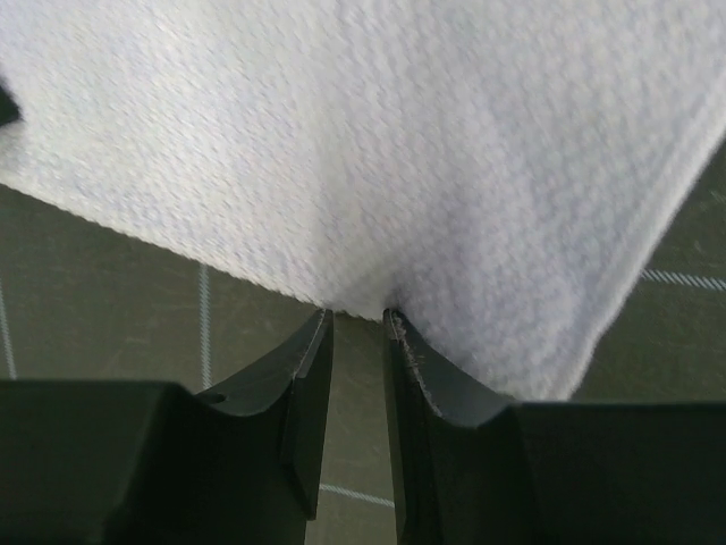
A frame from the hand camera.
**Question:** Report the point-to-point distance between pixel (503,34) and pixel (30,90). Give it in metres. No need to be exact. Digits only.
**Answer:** 0.16

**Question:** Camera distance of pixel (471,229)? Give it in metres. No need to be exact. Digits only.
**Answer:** 0.13

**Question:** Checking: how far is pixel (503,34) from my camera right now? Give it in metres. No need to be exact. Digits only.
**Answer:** 0.11

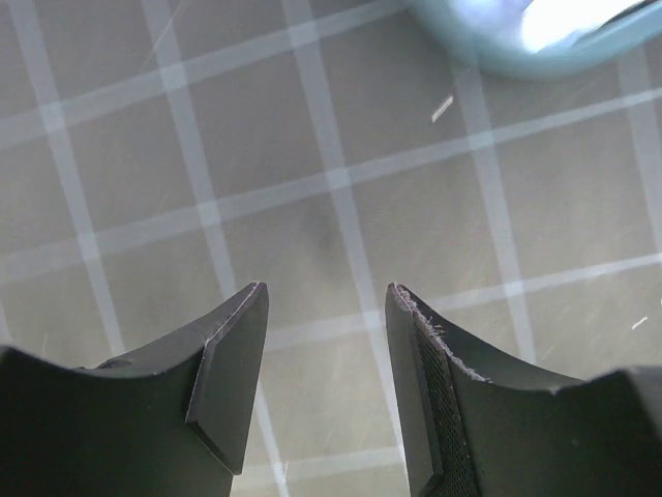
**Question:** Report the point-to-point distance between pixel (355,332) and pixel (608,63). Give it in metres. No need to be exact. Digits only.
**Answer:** 0.25

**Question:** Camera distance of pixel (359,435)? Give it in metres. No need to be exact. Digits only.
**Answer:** 0.31

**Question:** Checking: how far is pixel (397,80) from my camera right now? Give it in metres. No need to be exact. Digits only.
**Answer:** 0.29

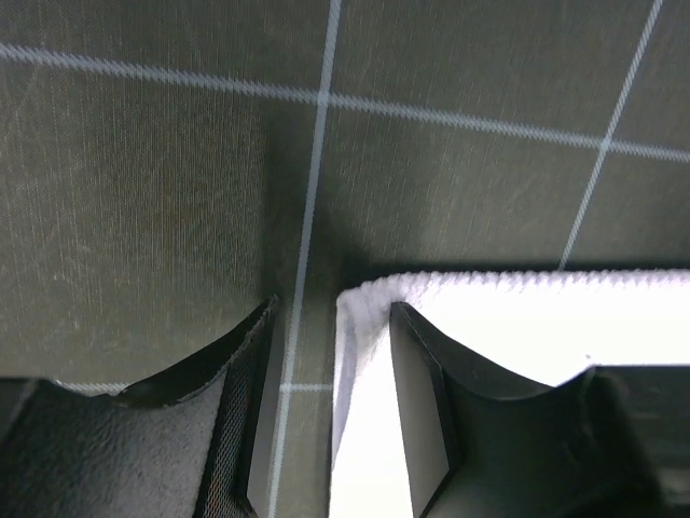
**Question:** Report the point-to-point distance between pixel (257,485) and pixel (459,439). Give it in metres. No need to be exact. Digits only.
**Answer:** 0.06

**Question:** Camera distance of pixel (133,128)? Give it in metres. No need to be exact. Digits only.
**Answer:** 0.12

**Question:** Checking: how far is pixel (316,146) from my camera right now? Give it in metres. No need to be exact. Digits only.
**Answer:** 0.13

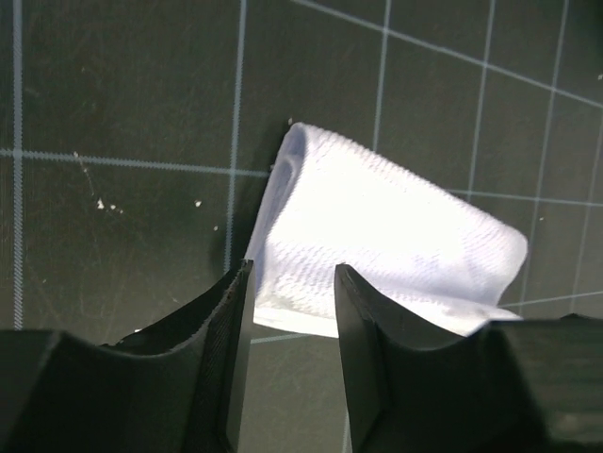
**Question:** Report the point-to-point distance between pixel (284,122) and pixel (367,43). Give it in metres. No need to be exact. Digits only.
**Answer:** 0.09

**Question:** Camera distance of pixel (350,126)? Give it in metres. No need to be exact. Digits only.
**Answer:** 0.26

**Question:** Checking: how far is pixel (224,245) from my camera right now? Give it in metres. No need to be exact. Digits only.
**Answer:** 0.22

